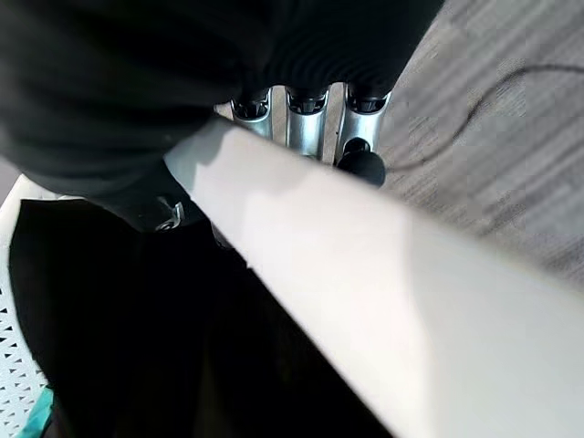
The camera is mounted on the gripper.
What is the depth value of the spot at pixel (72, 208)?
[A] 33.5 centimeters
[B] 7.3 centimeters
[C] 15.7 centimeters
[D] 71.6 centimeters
[C] 15.7 centimeters
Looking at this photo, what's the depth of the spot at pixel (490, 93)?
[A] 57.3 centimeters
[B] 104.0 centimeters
[A] 57.3 centimeters
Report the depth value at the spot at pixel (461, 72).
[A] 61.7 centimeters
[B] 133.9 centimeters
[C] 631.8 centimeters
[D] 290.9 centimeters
[A] 61.7 centimeters
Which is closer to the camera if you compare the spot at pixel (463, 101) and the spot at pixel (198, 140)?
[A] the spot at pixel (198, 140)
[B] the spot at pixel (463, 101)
[A] the spot at pixel (198, 140)
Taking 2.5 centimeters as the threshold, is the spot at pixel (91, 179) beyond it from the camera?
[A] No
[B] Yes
[B] Yes
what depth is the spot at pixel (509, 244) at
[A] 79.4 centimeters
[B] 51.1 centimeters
[B] 51.1 centimeters
